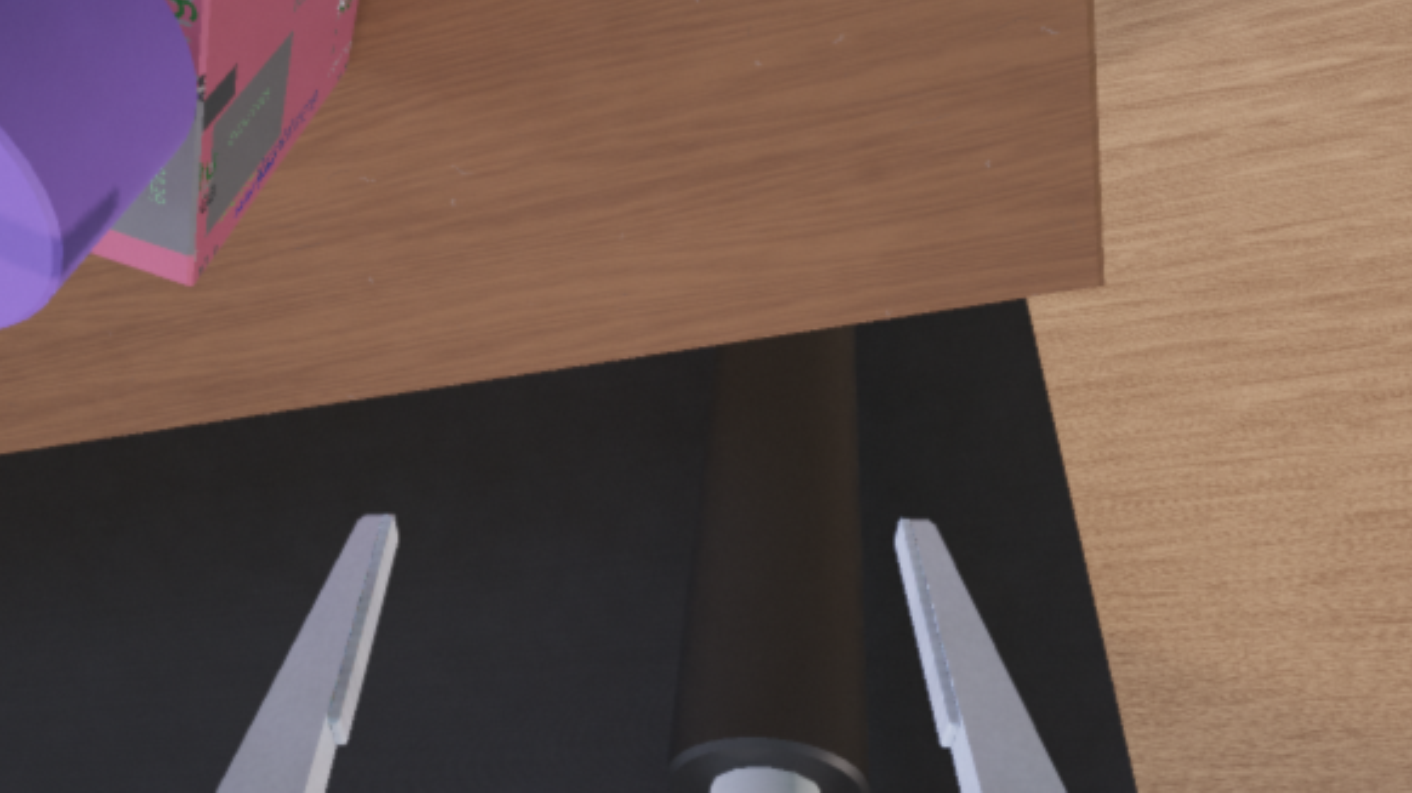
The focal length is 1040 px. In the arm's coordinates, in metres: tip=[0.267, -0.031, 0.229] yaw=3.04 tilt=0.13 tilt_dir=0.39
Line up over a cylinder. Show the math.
Cylinder: pixel (20, 110)
Going straight down, the gripper lands at: (724, 33)
Error right in the picture ~ -0.080 m
Error up in the picture ~ 0.044 m (as if seen from straight overhead; perspective puts the point's pixel below the landing spot)
Picture right, in the arm's axes = (cos(yaw), sin(yaw)) = (cos(3.04), sin(3.04)) = (-0.995, 0.101)
Picture up, in the arm's axes = (-sin(yaw), cos(yaw)) = (-0.101, -0.995)
Move = error right * picture right + error up * picture up = -0.080 * (-0.995, 0.101) + 0.044 * (-0.101, -0.995) = (0.075, -0.052) m
Target = tip + move = (0.267, -0.031) + (0.075, -0.052) = (0.342, -0.083) m
Distance to move = sqrt(0.075**2 + (-0.052)**2) = 0.091 m
Lined up to begin with (within 0.02 m)? 0.091 >= 0.02, so no
